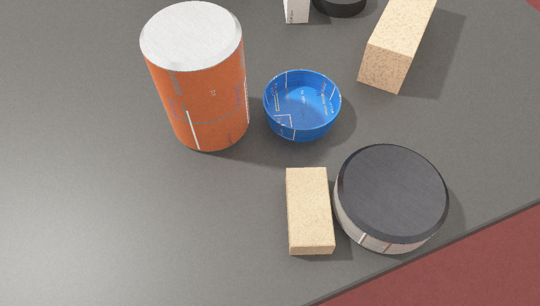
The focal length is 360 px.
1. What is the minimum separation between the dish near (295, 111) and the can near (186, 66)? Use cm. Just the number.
1.3
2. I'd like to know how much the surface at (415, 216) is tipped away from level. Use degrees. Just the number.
0
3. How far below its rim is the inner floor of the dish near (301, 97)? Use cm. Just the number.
1.9
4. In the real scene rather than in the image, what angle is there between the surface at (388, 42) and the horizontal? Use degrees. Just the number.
0
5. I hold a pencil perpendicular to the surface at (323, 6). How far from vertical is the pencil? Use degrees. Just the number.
90
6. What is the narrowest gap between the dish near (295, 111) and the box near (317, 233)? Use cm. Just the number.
3.6
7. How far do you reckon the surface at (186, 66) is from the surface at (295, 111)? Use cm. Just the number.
13.7
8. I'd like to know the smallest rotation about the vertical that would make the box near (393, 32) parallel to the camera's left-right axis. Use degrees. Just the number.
63
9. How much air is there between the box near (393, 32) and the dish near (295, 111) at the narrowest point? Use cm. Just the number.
3.8
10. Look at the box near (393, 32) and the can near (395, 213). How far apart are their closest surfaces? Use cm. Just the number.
8.4
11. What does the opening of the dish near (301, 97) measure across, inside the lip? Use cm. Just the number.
7.0
